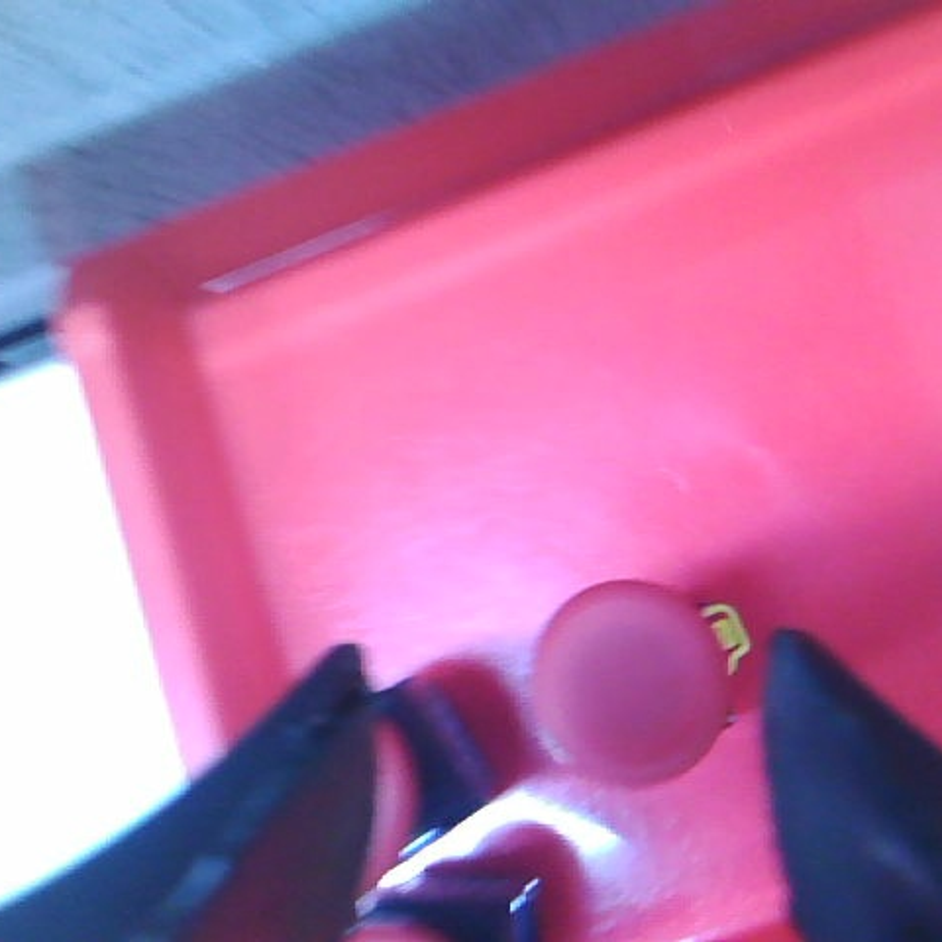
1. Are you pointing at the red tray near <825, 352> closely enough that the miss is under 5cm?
no
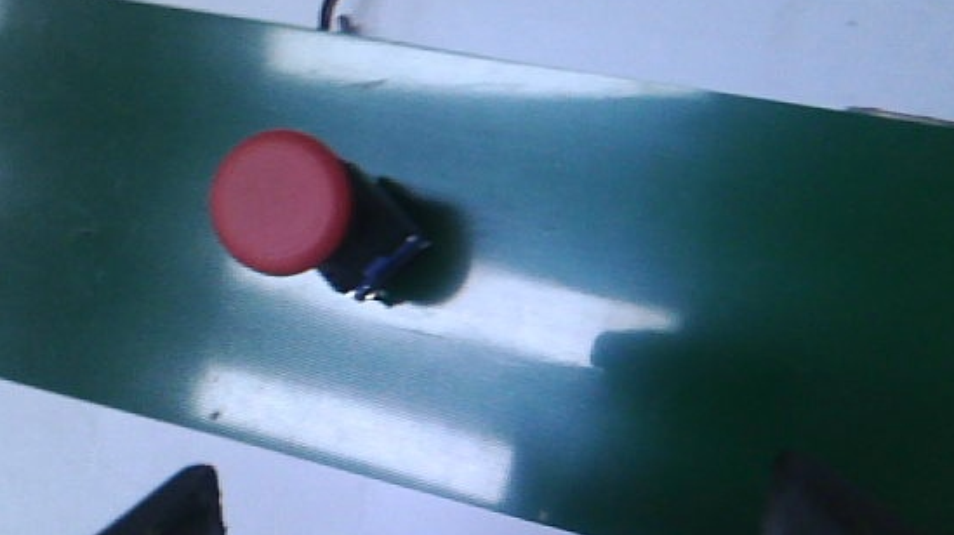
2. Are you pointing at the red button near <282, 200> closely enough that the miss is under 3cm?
no
